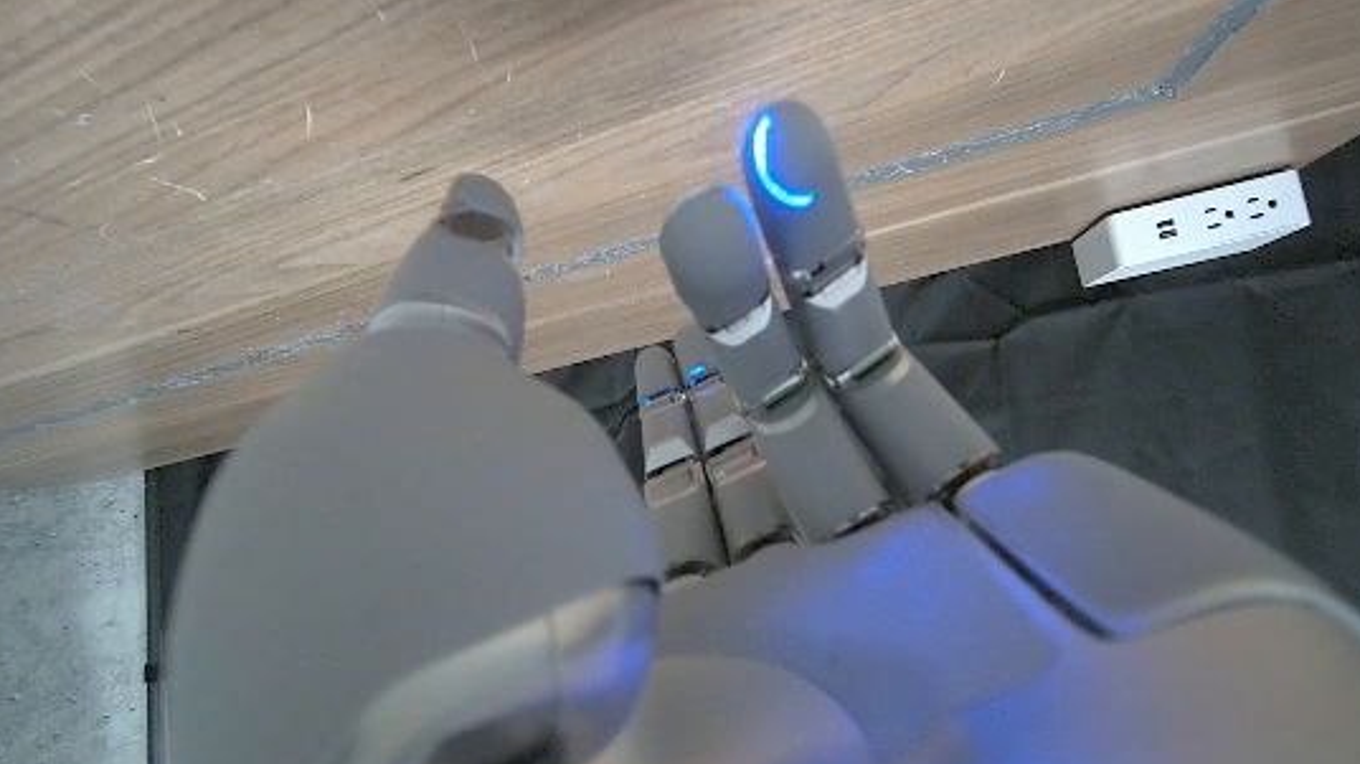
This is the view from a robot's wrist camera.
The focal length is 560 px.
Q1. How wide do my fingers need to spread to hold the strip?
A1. Roughly 51 millimeters.

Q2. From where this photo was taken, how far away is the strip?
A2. Roughly 462 millimeters.

